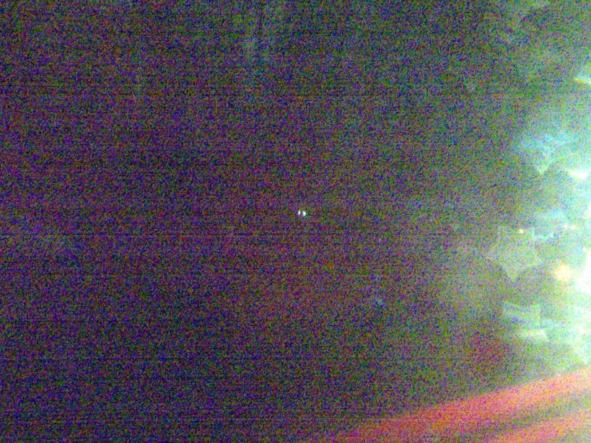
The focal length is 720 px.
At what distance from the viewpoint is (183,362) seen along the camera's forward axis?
25917 millimetres

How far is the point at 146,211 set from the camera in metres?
5.37

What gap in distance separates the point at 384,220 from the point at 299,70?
152 cm

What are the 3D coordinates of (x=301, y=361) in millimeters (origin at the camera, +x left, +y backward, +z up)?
(-202, -25383, -4810)

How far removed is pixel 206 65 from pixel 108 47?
150 centimetres

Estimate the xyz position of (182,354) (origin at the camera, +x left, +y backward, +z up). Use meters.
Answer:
(4.31, -27.17, -4.89)

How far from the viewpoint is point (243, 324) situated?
5371mm

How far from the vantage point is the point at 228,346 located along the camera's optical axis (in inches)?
855

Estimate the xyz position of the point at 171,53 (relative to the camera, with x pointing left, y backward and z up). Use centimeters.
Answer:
(93, -534, 120)

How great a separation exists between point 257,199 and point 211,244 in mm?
1047

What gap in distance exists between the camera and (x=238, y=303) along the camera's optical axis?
5.09m

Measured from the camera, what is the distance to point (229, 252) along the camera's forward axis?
528 centimetres

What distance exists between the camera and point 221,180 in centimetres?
546

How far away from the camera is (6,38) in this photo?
197 inches

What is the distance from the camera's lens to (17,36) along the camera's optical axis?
4.83 m

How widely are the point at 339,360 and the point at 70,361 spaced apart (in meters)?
10.7
